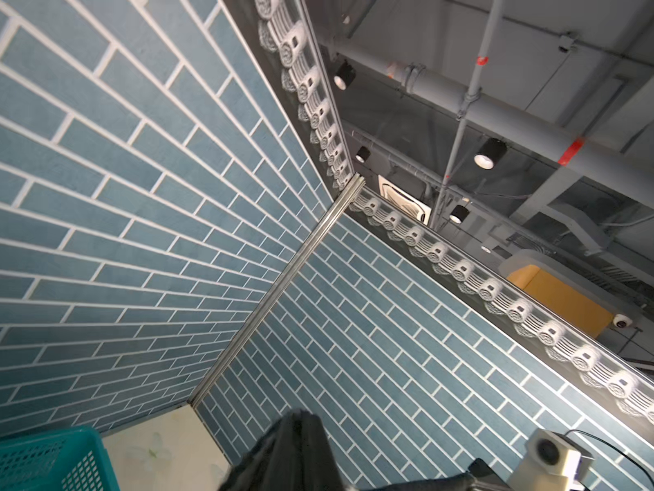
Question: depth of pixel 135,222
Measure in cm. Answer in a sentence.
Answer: Pixel 135,222 sits 39.8 cm from the camera.

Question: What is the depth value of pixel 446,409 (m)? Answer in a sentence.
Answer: From the lens, pixel 446,409 is about 0.754 m away.

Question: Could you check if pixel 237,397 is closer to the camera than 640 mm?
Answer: no

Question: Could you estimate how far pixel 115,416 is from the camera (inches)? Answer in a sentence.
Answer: In this image, the depth of pixel 115,416 is roughly 24.6 in.

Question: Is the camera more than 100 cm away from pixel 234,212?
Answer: no

